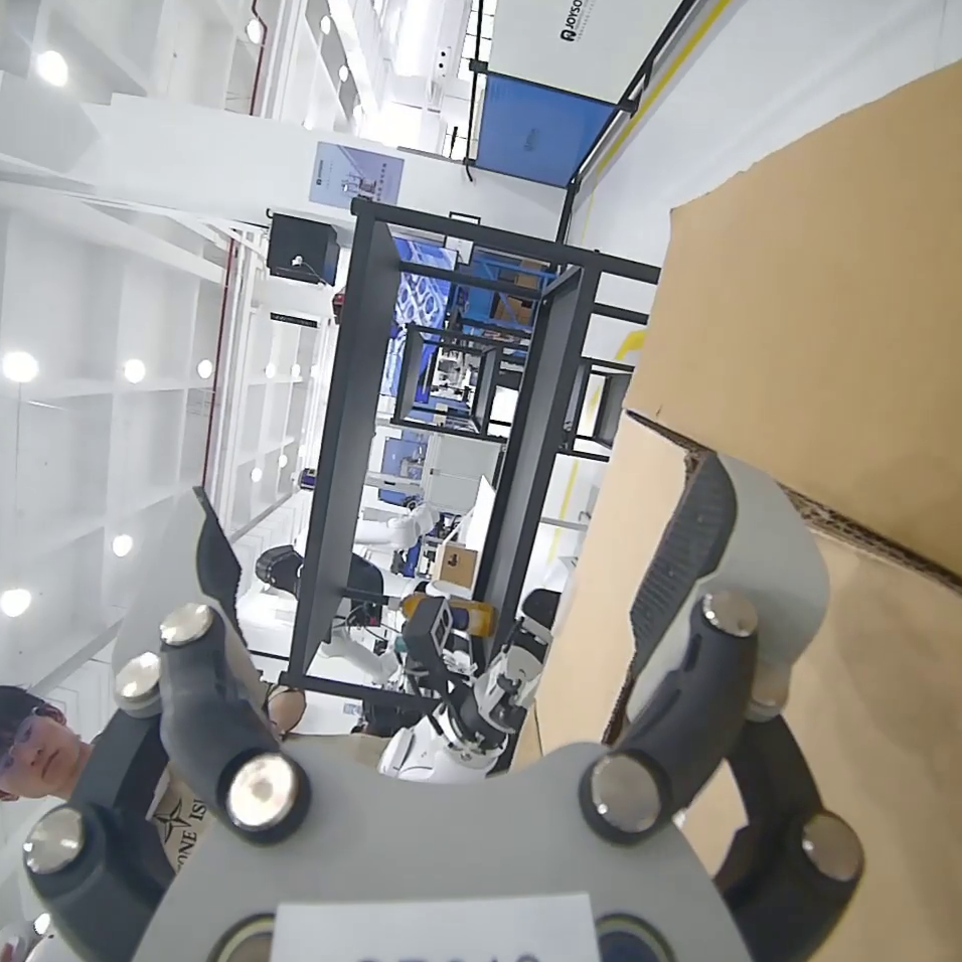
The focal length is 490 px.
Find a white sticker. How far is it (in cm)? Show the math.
Position in the image: (497, 932)
Opposite edges: (274, 932), (595, 932)
Span in the image = 595 - 274 = 321 px
Physical span: about 3.2 cm
Distance = focal length * physical span / span in the image = 490 * 3.2 / 321 = 4.9 cm
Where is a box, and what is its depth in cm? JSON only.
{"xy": [457, 563], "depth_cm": 172.1}
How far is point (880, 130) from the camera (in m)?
0.116
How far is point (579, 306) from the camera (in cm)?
72.4
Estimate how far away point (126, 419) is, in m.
4.145
